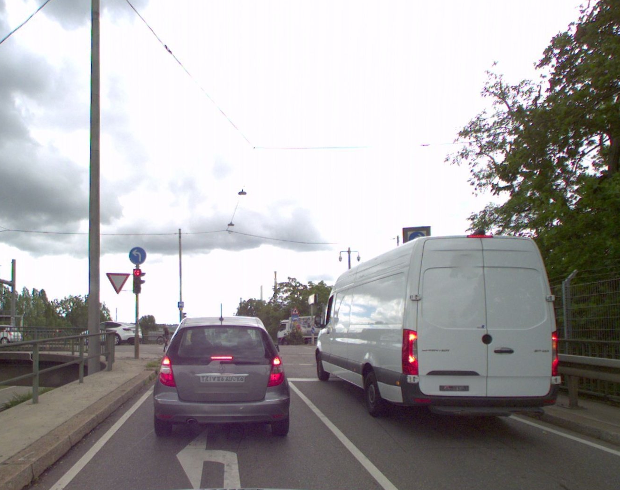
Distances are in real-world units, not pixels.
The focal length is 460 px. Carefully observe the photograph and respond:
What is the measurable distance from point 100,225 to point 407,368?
911cm

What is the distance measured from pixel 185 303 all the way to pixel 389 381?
125 ft

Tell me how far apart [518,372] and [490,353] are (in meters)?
0.41

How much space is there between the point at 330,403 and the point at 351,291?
217 centimetres

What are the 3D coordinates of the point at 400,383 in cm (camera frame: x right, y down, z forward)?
(113, 176, 597)

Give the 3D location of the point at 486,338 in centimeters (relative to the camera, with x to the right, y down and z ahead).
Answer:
(203, 113, 581)

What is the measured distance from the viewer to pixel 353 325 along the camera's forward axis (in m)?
8.48

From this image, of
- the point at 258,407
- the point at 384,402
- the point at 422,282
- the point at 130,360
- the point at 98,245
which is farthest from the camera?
the point at 130,360

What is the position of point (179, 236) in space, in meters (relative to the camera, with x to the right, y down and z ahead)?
(-13.61, -0.99, 46.10)

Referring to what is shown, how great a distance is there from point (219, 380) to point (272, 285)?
7188 centimetres

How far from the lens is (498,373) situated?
579cm

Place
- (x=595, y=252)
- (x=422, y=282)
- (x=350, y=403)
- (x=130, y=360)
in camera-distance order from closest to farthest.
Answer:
(x=422, y=282) < (x=350, y=403) < (x=595, y=252) < (x=130, y=360)

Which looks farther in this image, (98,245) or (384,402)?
(98,245)

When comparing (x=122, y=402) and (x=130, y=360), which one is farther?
(x=130, y=360)

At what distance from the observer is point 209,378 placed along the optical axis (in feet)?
17.6

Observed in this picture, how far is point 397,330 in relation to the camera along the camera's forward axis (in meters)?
6.33

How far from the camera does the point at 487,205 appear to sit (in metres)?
21.9

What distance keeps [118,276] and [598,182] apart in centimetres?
1355

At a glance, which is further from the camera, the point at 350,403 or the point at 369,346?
the point at 350,403

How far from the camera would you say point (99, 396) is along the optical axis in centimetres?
693

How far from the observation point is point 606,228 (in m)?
12.0

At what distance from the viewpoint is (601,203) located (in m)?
12.0

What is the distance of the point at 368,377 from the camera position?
7.51 meters
